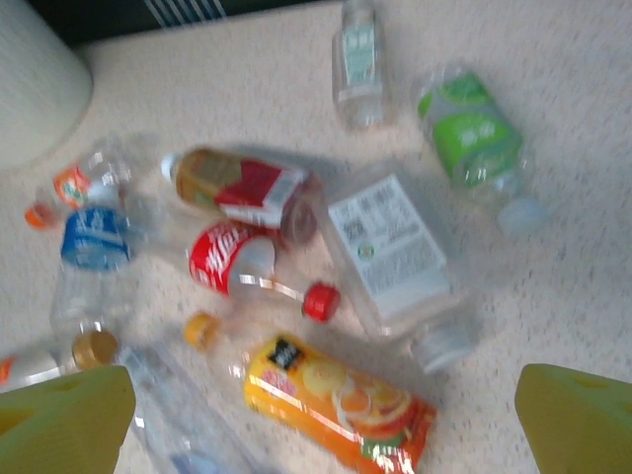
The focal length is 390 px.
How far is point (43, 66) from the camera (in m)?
0.509
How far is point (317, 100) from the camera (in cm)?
44.0
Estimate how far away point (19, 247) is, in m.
0.492
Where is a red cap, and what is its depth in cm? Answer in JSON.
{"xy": [321, 303], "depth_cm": 29.4}
